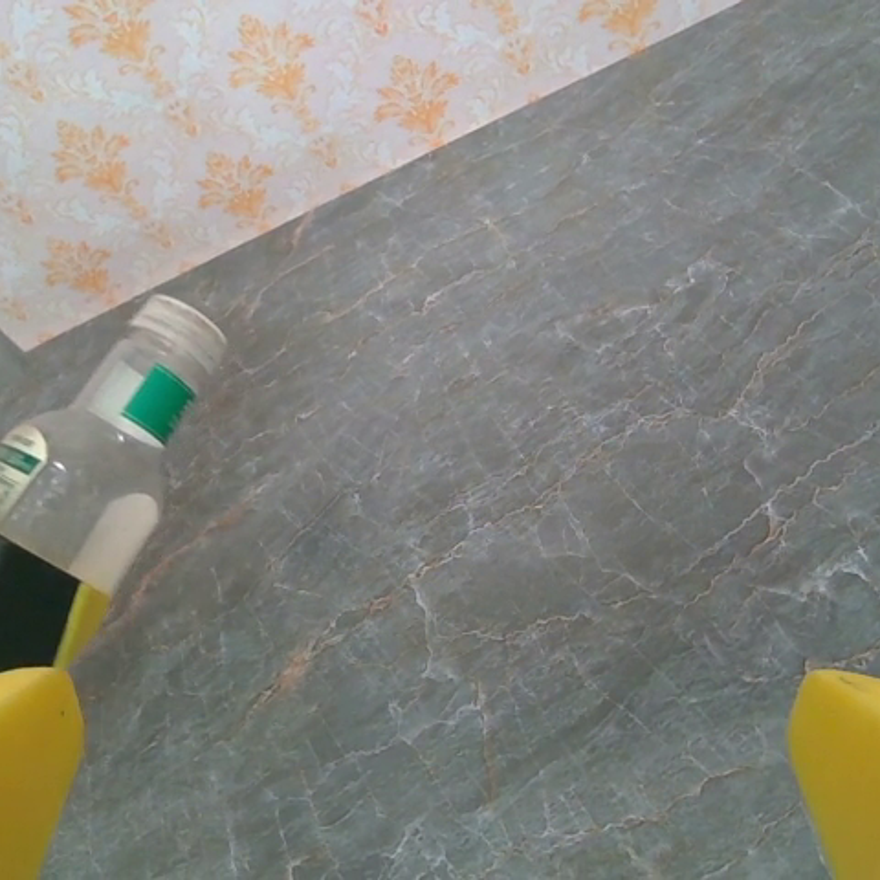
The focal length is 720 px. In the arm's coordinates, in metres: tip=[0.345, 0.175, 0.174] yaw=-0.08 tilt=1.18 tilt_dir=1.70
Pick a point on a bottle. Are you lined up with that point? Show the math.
Bottle: at (68, 486)
Spot straight below the gripper: (674, 868)
Gap right in the picture ≈ -0.174 m
Gap up in the picture ≈ 0.117 m
Picture right, in the arm's axes = (cos(yaw), sin(yaw)) = (cos(-0.08), sin(-0.08)) = (0.997, -0.080)
Picture up, in the arm's axes = (-sin(yaw), cos(yaw)) = (0.080, 0.997)
Move = gap right · picture right + gap up · picture up = -0.174 · (0.997, -0.080) + 0.117 · (0.080, 0.997) = (-0.164, 0.131) m
Goal = tip + move = (0.345, 0.175) + (-0.164, 0.131) = (0.181, 0.306) m
Distance to move = √((-0.164)² + 0.131²) = 0.210 m
Lined up (within 0.02 m)? 0.210 ≥ 0.02, so no
